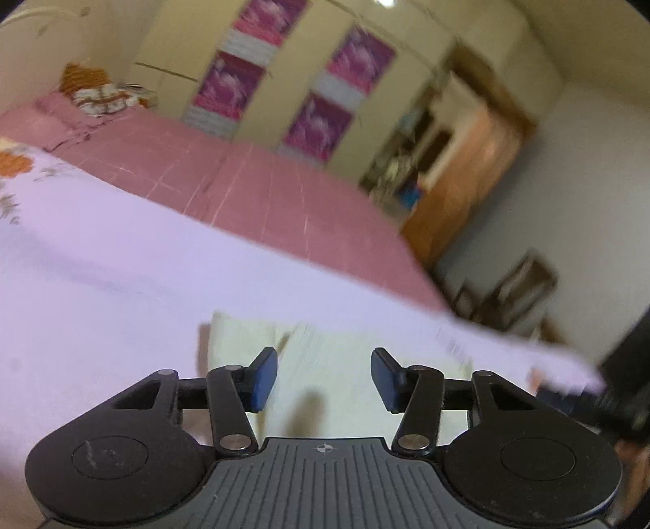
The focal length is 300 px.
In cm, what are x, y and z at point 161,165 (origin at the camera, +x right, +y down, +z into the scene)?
(-58.6, -41.4, 89.7)

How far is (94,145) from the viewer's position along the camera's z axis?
29.49 inches

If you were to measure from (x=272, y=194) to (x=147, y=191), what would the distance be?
47.9 cm

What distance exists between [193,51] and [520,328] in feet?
10.67

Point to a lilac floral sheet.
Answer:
(102, 265)

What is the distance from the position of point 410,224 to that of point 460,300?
1271 millimetres

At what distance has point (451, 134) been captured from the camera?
473.8 cm

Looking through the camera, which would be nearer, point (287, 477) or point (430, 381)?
point (287, 477)

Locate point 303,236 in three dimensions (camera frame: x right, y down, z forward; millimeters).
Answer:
(-79, -146, 940)

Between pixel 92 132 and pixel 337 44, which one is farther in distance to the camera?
pixel 337 44

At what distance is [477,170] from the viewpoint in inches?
106.18

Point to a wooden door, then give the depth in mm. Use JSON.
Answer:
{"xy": [467, 183], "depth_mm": 2786}

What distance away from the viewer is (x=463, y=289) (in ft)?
7.82

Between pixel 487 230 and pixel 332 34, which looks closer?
pixel 332 34

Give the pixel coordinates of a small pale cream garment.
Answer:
(325,366)

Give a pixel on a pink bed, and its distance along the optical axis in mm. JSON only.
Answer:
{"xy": [264, 187], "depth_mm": 1109}

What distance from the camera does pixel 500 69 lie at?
1901 mm

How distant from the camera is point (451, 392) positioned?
92mm

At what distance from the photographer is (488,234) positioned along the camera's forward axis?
2646mm

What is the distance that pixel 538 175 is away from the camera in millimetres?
2228

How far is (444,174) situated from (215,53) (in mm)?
2694
